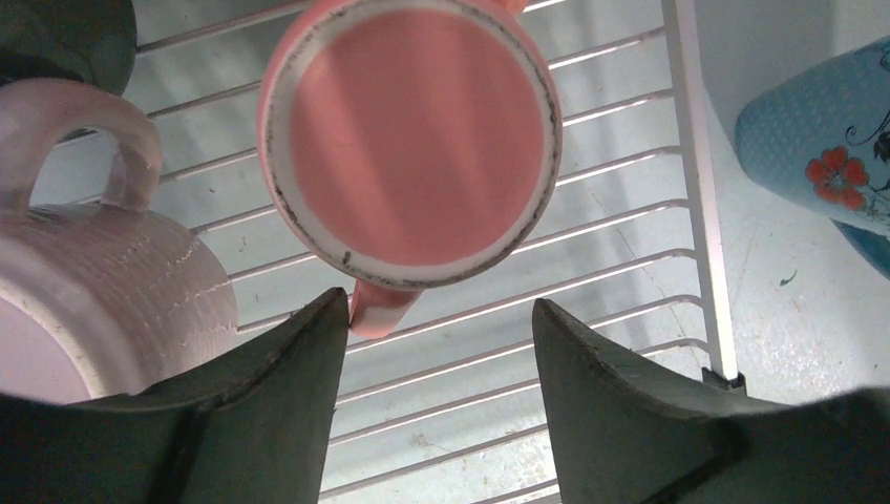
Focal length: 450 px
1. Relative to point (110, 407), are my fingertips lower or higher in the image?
In the image, the fingertips appear higher than point (110, 407).
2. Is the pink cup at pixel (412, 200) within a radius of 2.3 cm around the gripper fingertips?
No.
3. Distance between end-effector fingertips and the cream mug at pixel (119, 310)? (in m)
The gap is 0.090 m.
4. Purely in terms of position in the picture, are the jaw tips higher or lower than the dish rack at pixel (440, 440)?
The jaw tips are higher in the picture.
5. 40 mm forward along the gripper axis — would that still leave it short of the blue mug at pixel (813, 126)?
Yes.
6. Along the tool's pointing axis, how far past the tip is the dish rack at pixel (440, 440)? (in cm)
Around 0.5 cm forward.
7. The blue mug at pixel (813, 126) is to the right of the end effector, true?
Yes.
